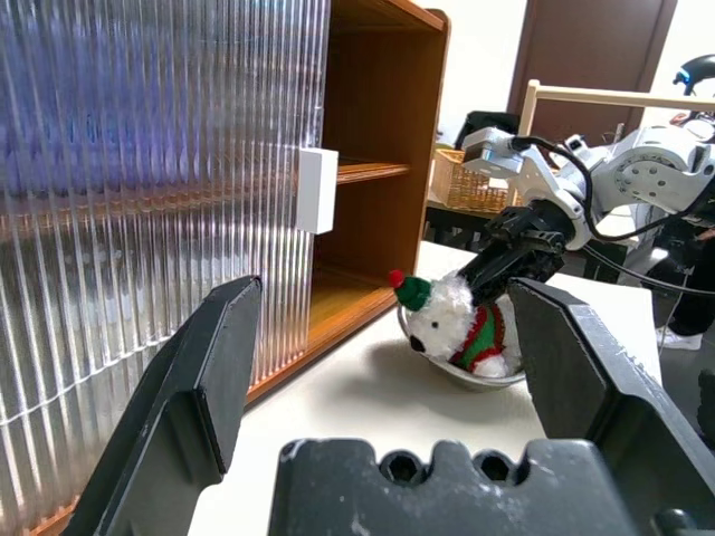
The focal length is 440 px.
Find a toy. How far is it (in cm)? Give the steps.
Pixel: (470, 335)
Edges: (440, 358), (468, 286)
Apparent span = √((468 − 440)² + (358 − 286)²) = 77 px
True span ≈ 7.0 cm
Depth = focal length × true span / apparent span = 440 × 7.0 / 77 = 40.0 cm
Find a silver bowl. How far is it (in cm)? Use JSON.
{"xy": [480, 384], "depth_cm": 38.0}
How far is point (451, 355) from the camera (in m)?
0.395
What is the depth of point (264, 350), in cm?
32.1
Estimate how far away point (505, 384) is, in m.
0.376
